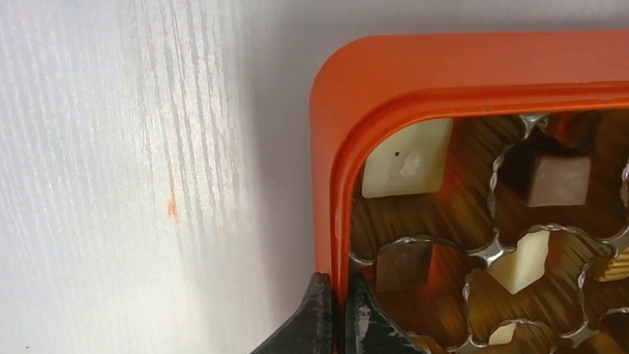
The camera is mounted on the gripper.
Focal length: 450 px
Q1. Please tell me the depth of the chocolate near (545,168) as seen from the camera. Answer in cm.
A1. 13.8 centimetres

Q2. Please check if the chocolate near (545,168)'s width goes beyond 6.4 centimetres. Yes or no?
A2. no

